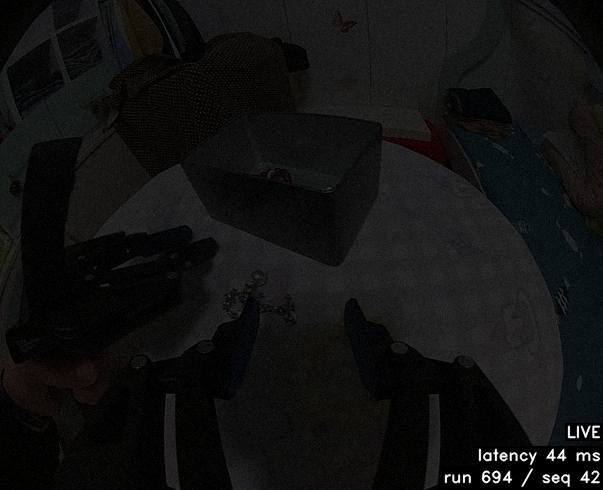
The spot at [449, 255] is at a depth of 15 centimetres.
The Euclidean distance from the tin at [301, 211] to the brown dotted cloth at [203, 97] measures 57 centimetres.
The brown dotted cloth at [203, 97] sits 48 centimetres from the camera.
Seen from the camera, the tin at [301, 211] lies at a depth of 13 centimetres.
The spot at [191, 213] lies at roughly 23 centimetres from the camera.
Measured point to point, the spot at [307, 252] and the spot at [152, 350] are 15 centimetres apart.
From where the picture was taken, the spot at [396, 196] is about 20 centimetres away.
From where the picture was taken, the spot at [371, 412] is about 10 centimetres away.
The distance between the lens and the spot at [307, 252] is 17 centimetres.
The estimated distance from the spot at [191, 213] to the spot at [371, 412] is 24 centimetres.
